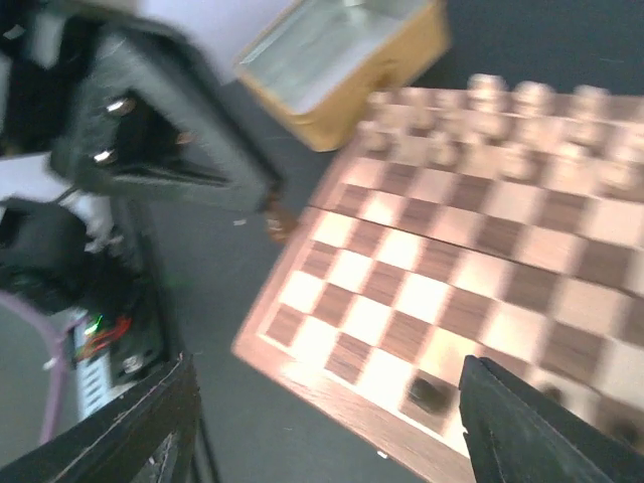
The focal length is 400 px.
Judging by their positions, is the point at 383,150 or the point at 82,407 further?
the point at 82,407

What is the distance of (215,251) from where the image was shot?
0.423 meters

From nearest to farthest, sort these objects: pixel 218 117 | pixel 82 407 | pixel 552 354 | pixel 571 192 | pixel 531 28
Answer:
pixel 218 117
pixel 552 354
pixel 571 192
pixel 531 28
pixel 82 407

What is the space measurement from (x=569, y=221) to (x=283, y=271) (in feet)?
0.698

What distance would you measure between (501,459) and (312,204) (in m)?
0.292

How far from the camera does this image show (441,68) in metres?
0.397

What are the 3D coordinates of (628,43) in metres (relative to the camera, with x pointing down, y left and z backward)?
(-0.161, -0.252, -0.316)

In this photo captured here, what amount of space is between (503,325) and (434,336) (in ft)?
0.140

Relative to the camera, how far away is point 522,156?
26.9 centimetres

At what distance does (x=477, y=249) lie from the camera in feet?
0.883

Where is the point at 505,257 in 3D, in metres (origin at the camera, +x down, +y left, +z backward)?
(0.009, -0.123, -0.258)

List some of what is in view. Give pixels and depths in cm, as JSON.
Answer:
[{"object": "board", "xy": [403, 302], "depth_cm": 27.6}]

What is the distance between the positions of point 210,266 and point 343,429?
0.717 feet

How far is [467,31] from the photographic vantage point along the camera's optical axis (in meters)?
0.405

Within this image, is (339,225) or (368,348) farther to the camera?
(339,225)

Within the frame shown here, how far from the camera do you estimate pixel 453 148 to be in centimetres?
30.7

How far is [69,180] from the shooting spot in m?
0.157

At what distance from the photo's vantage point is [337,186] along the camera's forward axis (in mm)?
353
